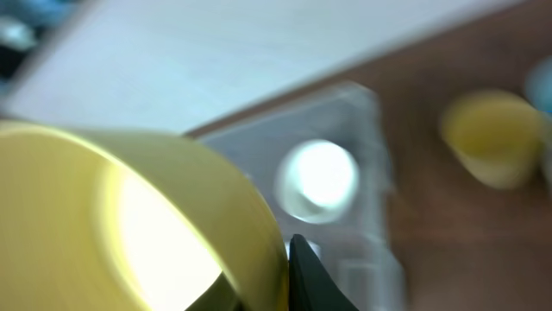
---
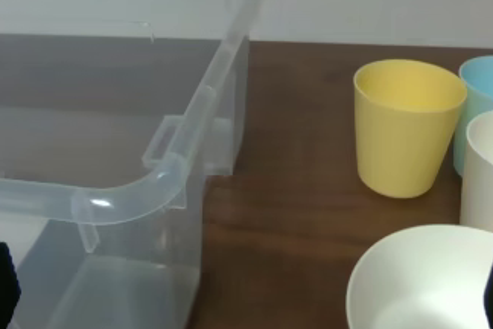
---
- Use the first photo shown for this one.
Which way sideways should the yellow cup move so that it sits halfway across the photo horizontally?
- Left
